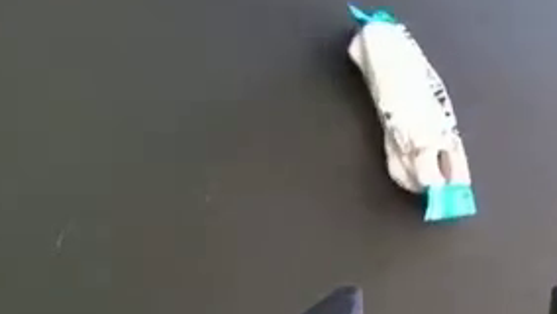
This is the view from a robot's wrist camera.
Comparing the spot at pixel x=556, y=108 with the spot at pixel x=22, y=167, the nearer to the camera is the spot at pixel x=22, y=167.
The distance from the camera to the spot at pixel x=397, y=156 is 24 centimeters.
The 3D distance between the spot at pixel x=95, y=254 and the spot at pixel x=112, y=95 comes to 5 centimeters.
